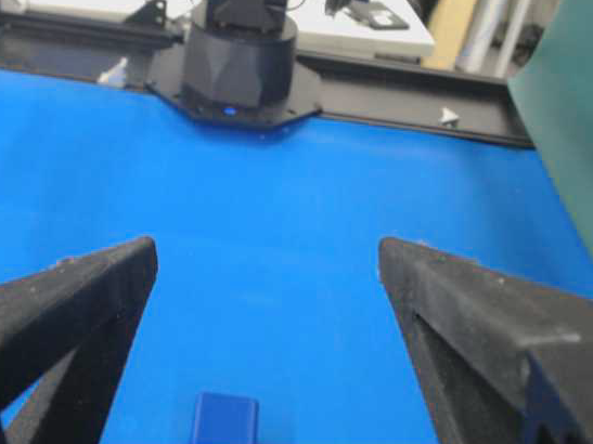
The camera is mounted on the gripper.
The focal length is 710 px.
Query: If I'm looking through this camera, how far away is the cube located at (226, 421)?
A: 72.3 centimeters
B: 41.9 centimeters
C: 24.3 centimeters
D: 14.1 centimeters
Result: B
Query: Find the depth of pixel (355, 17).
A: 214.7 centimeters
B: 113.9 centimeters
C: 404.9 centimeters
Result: B
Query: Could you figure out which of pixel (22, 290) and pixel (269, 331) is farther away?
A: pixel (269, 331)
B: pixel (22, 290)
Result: A
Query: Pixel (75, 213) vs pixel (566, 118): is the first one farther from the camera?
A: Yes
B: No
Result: B
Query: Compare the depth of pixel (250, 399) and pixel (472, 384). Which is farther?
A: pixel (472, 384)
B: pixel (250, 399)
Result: B
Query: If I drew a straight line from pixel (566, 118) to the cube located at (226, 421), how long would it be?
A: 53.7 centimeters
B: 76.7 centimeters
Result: A
